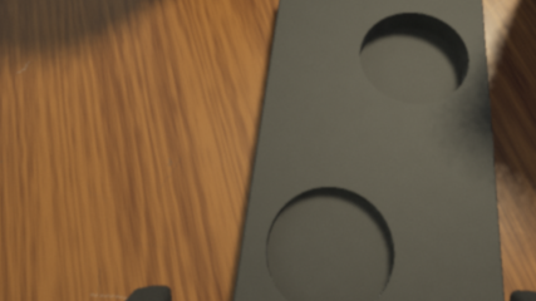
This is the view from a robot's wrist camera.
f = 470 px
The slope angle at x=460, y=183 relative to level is 0 deg.
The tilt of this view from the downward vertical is 22 deg.
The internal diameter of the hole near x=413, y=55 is 0.031 m.
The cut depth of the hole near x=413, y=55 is 0.007 m.
